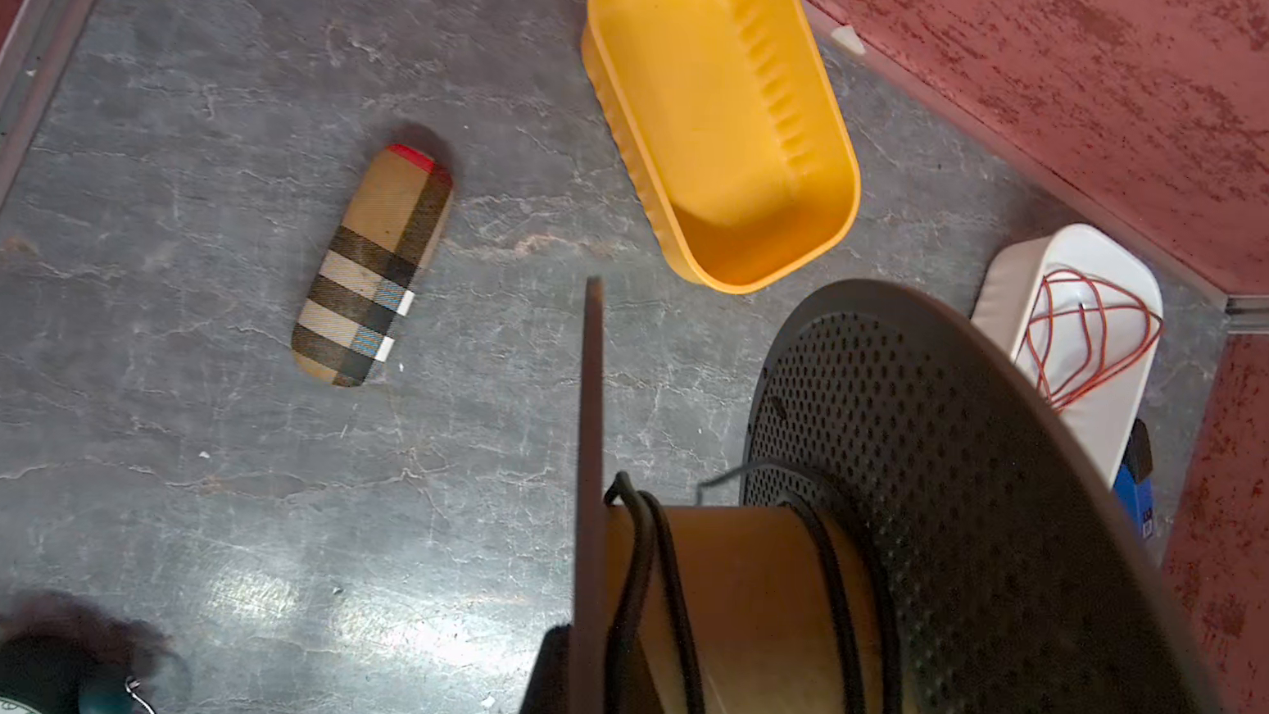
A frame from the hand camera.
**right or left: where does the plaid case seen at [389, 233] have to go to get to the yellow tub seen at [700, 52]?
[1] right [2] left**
[1] right

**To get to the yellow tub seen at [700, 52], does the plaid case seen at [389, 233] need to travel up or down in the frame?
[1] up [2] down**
[1] up

